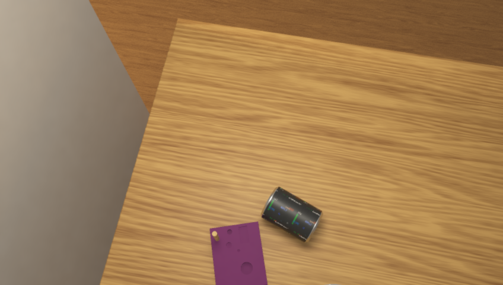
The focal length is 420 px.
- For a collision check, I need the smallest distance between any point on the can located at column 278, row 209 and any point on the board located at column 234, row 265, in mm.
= 15
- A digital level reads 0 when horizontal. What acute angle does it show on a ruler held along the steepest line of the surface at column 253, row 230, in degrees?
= 0
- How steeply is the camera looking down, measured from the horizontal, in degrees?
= 69
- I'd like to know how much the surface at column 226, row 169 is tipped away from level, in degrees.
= 0
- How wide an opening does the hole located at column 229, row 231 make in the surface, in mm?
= 11
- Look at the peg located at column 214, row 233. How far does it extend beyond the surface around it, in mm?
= 67
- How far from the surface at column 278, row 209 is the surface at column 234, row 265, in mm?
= 148
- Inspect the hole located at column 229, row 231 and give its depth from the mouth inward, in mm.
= 6
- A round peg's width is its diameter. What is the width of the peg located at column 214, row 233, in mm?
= 9
